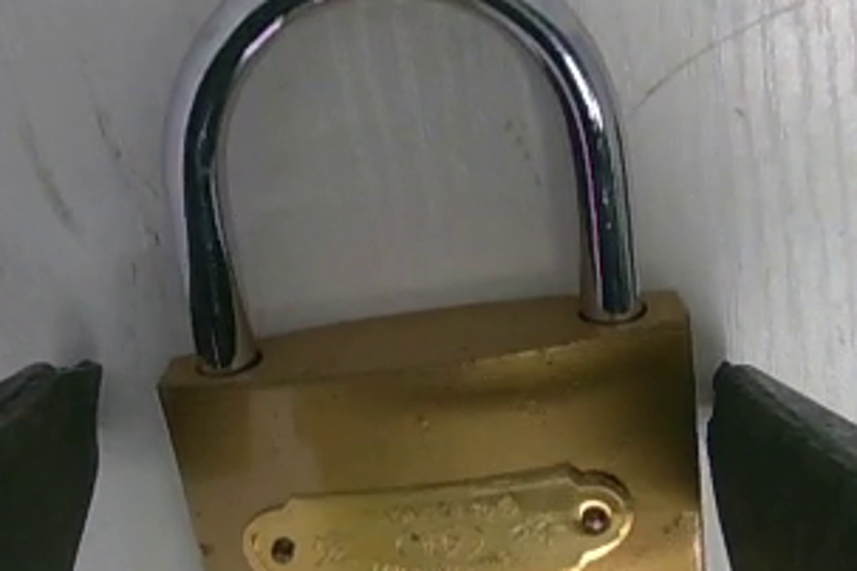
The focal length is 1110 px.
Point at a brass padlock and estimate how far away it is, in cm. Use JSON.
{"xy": [442, 501], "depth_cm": 13.8}
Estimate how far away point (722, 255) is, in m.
0.14
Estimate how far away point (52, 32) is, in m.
0.13
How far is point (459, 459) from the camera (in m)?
0.14
